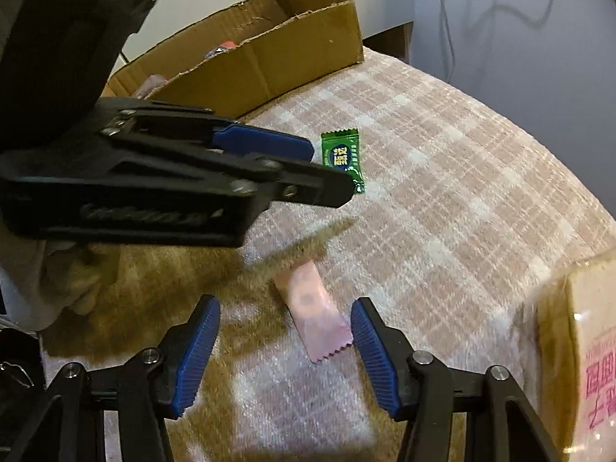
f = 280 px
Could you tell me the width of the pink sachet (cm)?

approximately 2.1 centimeters

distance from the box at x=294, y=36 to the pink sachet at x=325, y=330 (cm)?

approximately 20.1 centimeters

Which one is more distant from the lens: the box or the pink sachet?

the box

